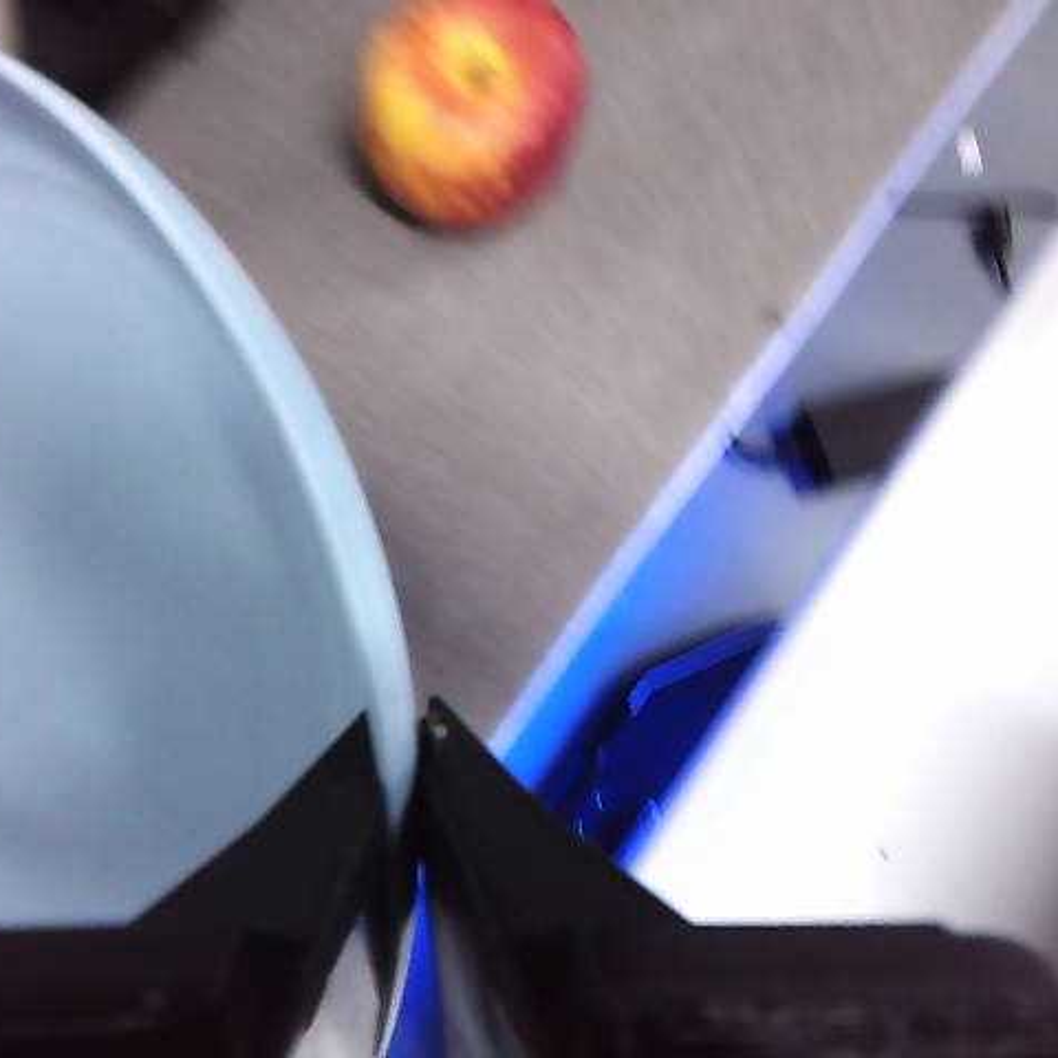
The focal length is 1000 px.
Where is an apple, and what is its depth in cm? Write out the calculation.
Location: (470, 82)
Edge pixels: (360, 113), (580, 113)
Apparent size = 580 - 360 = 220 px
Real size ≈ 7.1 cm
Depth = focal length · real size / apparent size = 1000 · 7.1 / 220 = 32.3 cm
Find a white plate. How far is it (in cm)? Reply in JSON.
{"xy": [40, 585], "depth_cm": 17.5}
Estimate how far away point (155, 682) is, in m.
0.163
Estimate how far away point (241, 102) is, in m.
0.393
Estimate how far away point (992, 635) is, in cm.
32.5
